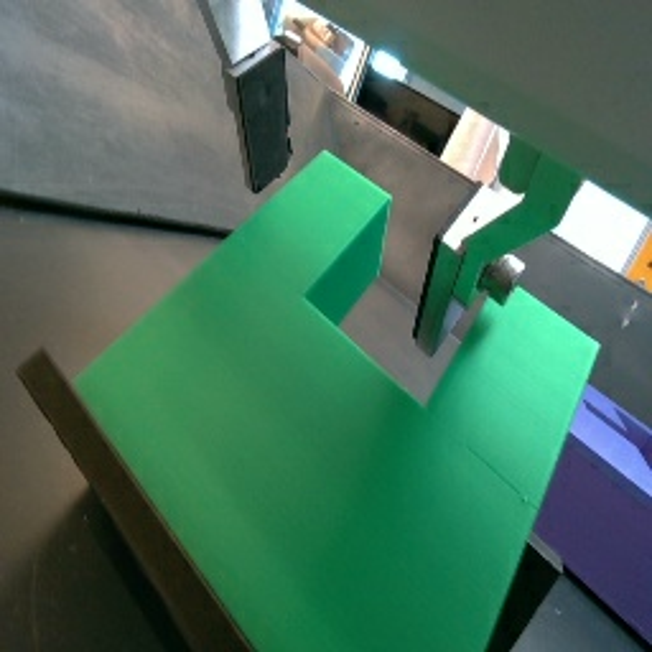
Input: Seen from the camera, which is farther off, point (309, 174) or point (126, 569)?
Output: Point (309, 174).
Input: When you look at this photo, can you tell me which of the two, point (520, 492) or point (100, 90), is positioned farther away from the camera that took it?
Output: Point (100, 90).
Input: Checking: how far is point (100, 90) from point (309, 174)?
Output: 19.7 cm.
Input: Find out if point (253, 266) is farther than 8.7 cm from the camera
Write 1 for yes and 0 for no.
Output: 1
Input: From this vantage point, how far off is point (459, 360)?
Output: 11.4 cm.
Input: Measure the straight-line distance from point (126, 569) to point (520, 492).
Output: 10.4 cm.
